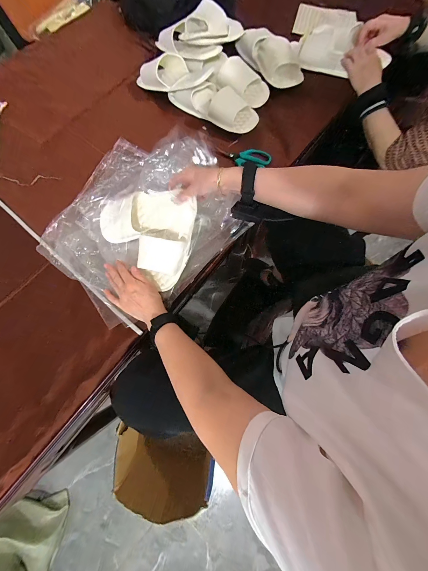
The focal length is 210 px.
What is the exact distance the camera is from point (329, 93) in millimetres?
638

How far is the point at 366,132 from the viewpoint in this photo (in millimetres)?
659

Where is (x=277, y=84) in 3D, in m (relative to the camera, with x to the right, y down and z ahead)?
(0.184, -0.585, 0.612)

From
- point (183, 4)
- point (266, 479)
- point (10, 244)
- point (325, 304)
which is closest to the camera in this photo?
point (266, 479)

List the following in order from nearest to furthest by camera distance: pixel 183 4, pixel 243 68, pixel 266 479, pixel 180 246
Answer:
1. pixel 266 479
2. pixel 180 246
3. pixel 243 68
4. pixel 183 4

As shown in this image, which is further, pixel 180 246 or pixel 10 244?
pixel 10 244

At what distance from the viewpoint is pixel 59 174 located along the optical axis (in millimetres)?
581

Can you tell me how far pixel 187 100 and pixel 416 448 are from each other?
80.7cm

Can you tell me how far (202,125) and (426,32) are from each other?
0.76m

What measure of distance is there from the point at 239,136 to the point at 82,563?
177.6 cm

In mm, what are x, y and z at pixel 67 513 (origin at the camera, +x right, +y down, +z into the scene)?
(-655, 1018, 940)

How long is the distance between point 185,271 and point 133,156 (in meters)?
0.36

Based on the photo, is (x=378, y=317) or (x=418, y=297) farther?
(x=378, y=317)

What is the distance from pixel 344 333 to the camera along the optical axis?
0.27 metres

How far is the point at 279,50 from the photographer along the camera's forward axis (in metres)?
0.60

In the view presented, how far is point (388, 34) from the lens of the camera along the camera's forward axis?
0.64 m

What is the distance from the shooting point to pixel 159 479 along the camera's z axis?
741 mm

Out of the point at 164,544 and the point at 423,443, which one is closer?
the point at 423,443

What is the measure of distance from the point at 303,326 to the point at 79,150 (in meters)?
0.73

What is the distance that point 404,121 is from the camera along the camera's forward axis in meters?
0.61

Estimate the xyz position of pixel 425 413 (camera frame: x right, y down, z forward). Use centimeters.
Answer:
(15.3, 9.2, 15.2)

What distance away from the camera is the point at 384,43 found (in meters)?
0.65

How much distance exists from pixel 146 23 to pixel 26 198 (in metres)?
0.73
